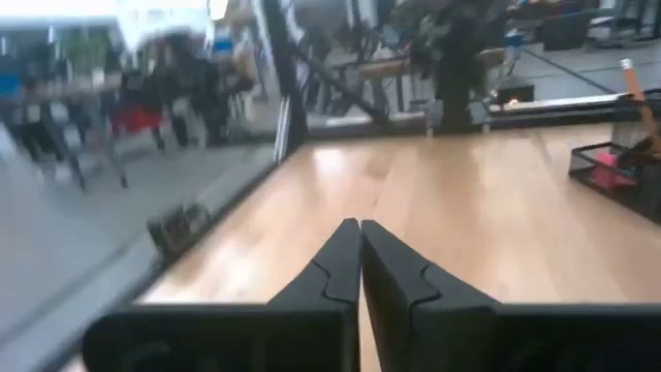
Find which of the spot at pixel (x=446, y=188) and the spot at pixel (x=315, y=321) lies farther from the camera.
the spot at pixel (x=446, y=188)
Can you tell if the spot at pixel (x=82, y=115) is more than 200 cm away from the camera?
yes
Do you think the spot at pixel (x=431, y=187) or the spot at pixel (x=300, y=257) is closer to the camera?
the spot at pixel (x=300, y=257)
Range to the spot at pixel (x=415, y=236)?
39.6 cm
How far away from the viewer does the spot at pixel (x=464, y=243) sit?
36.7 cm
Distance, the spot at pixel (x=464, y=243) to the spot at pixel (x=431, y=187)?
14.4 cm
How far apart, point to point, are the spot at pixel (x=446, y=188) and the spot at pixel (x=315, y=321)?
48.2 cm
